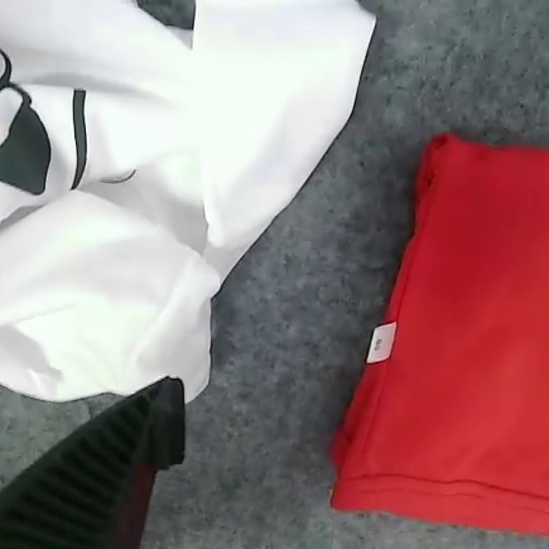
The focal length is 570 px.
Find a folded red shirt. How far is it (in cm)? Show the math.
Pixel: (519, 340)
Opposite edges: (465, 525), (515, 147)
Size in the image = sqrt((515 - 465)^2 + (525 - 147)^2) = 381 px
Physical size ≈ 16.8 cm
Depth = focal length * physical size / size in the image = 570 * 16.8 / 381 = 25.1 cm
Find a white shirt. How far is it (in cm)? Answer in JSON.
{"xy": [63, 253], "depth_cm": 19.0}
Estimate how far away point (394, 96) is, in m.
0.237
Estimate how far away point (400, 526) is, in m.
0.287
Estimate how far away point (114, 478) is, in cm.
9.8
